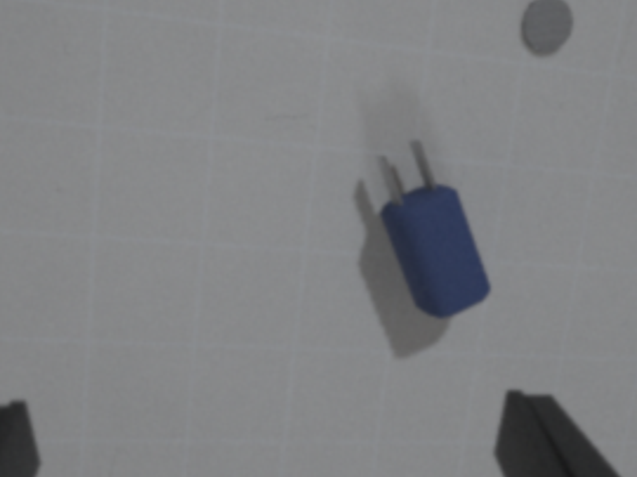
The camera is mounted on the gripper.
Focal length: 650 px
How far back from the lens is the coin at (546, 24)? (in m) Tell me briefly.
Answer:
In this image, the depth of the coin at (546, 24) is roughly 0.236 metres.
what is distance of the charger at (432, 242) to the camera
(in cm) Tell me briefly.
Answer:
From where the picture was taken, the charger at (432, 242) is about 21.5 centimetres away.
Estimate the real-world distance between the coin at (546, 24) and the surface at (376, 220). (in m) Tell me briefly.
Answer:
A string stretched from the coin at (546, 24) to the surface at (376, 220) would measure 0.091 metres.
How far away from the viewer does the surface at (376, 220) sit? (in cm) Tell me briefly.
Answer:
The range from the camera to the surface at (376, 220) is 23.5 centimetres.
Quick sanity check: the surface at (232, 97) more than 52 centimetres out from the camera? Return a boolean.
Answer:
false
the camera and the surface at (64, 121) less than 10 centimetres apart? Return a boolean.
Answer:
false
